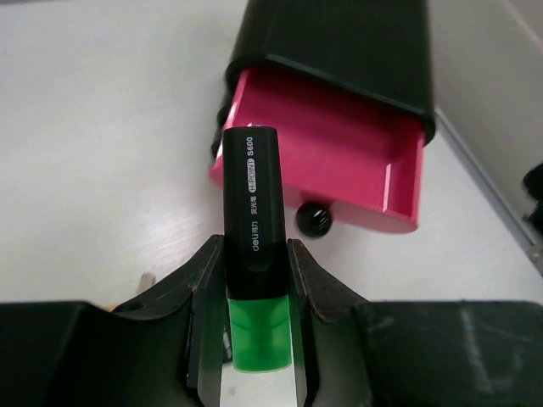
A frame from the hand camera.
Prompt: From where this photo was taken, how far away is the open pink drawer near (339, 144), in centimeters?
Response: 31.3 cm.

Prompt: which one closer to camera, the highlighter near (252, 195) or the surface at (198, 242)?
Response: The highlighter near (252, 195).

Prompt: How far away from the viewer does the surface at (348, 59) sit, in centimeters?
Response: 28.0 cm.

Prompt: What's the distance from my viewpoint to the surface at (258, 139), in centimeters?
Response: 14.1 cm.

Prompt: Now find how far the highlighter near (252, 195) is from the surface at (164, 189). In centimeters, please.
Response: 27.4 cm.

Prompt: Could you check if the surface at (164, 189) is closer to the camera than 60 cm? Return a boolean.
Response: True

